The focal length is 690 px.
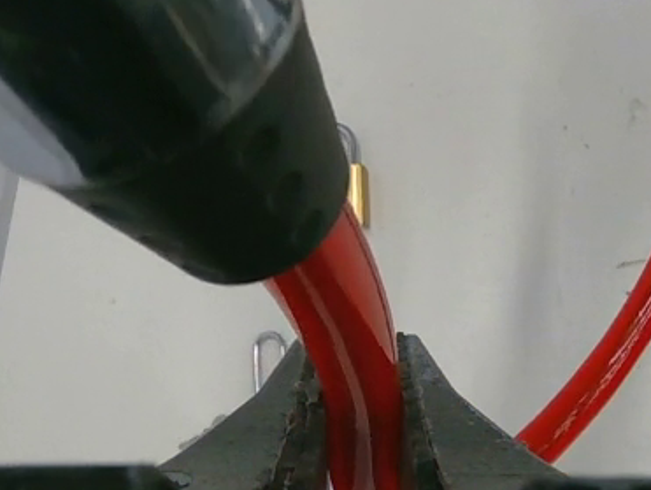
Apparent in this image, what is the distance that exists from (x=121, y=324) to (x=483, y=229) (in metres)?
0.265

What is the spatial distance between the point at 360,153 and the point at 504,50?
0.352 ft

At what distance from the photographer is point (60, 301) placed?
527mm

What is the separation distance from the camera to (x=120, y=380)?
0.488 meters

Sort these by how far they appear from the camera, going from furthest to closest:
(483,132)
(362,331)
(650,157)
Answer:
(483,132)
(650,157)
(362,331)

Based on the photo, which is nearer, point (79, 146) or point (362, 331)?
point (79, 146)

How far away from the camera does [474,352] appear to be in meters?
0.383

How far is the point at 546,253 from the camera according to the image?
37.6 centimetres

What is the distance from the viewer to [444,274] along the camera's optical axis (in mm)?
400

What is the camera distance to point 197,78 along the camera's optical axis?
0.205 feet

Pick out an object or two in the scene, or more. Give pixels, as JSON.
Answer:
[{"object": "red cable", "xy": [351, 315]}]

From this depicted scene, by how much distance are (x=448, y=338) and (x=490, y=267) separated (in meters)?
0.047

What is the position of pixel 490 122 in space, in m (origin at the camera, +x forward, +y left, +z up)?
(0.406, -0.098, 0.073)

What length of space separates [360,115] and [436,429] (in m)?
0.371

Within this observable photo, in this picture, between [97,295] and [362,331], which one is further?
[97,295]

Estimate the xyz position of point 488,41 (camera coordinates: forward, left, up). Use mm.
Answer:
(416, -99, 123)

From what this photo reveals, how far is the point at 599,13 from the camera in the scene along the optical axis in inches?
15.34

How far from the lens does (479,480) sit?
0.235 ft
